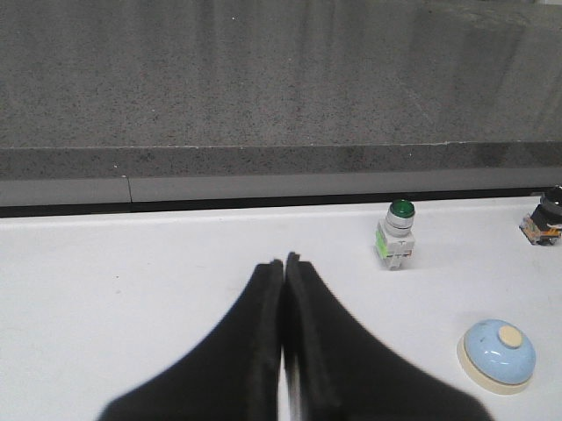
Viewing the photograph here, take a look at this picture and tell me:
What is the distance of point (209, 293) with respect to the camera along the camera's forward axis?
1.432 feet

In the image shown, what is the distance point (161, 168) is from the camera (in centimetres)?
47.6

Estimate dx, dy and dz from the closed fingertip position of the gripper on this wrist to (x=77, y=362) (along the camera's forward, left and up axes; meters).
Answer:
(0.255, 0.172, -0.111)

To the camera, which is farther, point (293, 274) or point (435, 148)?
point (435, 148)

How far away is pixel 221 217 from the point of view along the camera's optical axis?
52.1cm

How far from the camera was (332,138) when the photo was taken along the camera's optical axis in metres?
0.501

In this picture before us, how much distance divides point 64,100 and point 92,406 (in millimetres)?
345

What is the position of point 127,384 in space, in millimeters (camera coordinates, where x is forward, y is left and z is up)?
(360, 127, -158)

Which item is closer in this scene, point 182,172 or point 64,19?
point 182,172

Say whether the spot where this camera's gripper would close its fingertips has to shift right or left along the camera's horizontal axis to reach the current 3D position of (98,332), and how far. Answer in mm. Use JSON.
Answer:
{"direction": "left", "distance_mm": 164}

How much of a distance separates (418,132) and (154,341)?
14.58 inches

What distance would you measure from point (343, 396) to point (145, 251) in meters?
0.447

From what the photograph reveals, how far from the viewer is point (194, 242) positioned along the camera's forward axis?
48.9 cm

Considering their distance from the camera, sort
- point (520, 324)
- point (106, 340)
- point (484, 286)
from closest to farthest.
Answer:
point (106, 340), point (520, 324), point (484, 286)

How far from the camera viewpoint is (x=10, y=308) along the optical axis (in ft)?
1.329

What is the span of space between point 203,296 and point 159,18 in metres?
0.531

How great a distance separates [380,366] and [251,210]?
1.559ft

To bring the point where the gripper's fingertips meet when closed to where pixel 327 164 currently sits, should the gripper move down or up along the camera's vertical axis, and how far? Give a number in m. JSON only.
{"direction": "up", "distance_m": 0.066}

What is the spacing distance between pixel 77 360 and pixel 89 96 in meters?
0.308

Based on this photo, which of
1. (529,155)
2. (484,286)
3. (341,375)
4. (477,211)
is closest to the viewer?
(341,375)

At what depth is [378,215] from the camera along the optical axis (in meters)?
0.548

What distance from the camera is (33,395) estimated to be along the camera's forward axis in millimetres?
347

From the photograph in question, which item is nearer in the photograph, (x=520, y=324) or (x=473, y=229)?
(x=520, y=324)

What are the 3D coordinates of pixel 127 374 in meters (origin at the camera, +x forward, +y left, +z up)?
(0.367, 0.129, -0.153)

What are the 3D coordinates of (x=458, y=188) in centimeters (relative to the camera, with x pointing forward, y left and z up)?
(56.5, -23.0, 0.6)

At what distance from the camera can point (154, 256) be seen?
468 millimetres

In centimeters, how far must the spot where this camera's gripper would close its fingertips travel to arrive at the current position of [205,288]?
34.0
